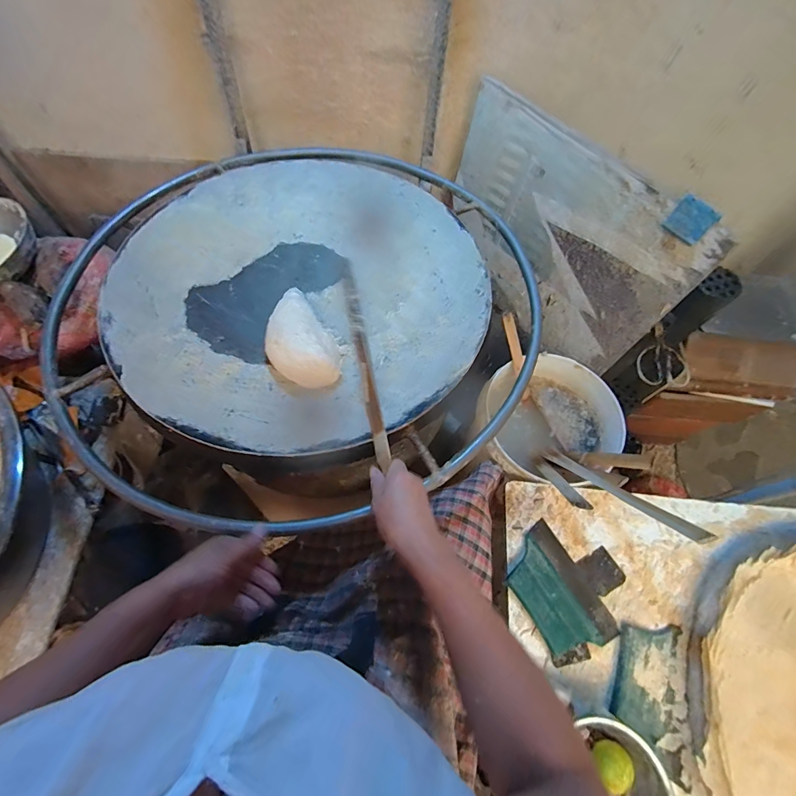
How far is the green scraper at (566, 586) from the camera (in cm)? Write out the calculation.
Opposite edges: (527, 530), (603, 646)
Actual size ≈ 22.5 cm
Size in pixels = sqrt((603 - 527)^2 + (646 - 530)^2) = 139 px
Focal length ≈ 380 px
Distance from the camera = focal length * actual size / size in pixels = 380 * 22.5 / 139 = 61.5 cm
